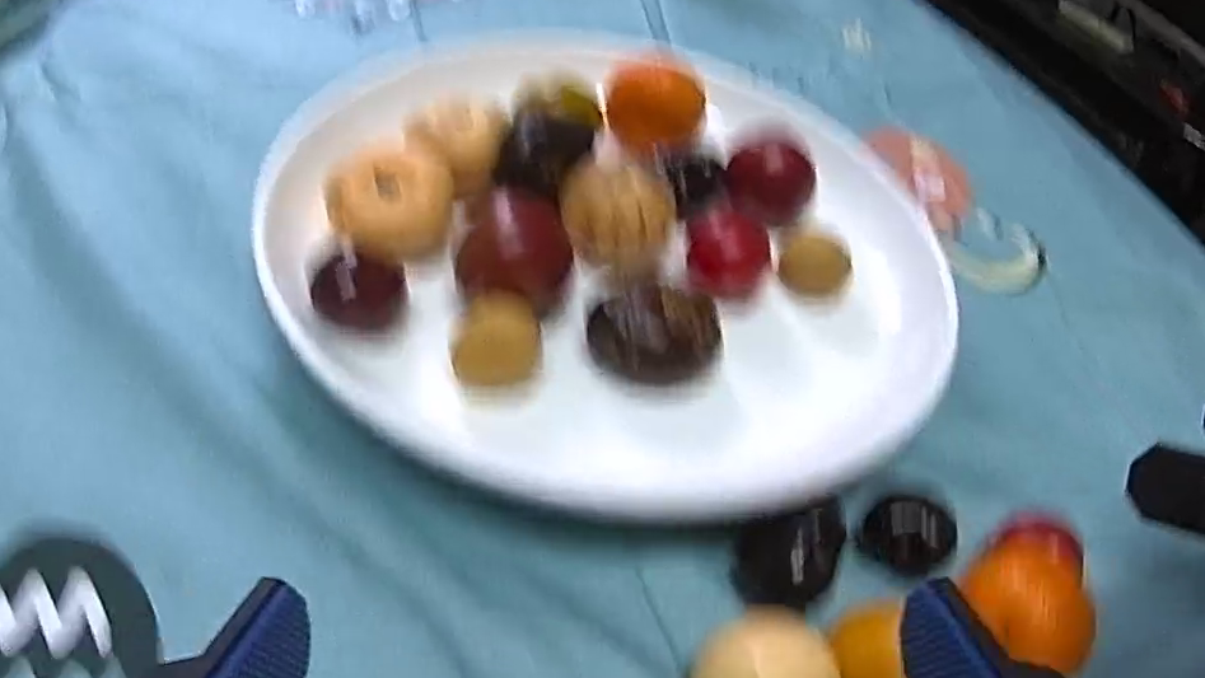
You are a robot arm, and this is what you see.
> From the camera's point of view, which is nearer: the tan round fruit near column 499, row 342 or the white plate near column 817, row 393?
The tan round fruit.
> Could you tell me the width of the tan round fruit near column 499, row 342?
26 millimeters.
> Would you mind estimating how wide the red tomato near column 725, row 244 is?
30 millimeters.
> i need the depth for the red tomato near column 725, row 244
270 millimeters.
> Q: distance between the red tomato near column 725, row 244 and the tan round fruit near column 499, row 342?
93 millimeters.
